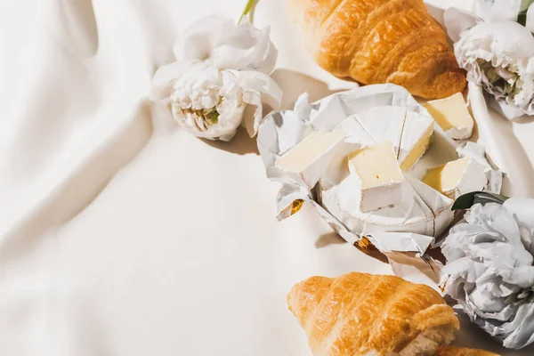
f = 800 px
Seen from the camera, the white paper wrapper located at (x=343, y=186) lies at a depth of 21.5 in.
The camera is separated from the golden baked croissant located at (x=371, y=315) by 18.2 in.
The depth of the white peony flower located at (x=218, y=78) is 23.5 in.
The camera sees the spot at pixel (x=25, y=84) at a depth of 26.0 in.
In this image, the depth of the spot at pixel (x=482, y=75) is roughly 23.4 in.
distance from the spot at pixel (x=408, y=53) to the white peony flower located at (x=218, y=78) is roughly 5.8 in
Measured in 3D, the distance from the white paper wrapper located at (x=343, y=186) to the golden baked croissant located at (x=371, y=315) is 4.4 in.
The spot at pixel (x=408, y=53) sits 24.0 in from the camera.
